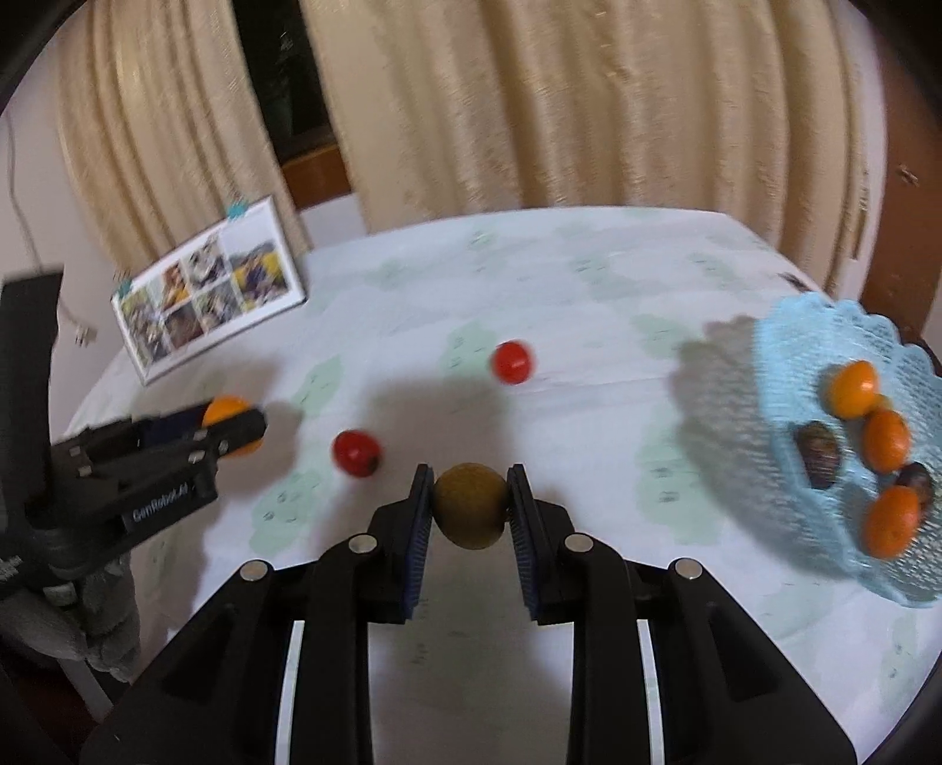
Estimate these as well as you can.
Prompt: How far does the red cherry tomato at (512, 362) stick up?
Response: 2.1 centimetres

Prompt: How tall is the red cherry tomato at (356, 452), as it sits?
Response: 2.4 centimetres

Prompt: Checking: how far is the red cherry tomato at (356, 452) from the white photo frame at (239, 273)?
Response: 33.1 centimetres

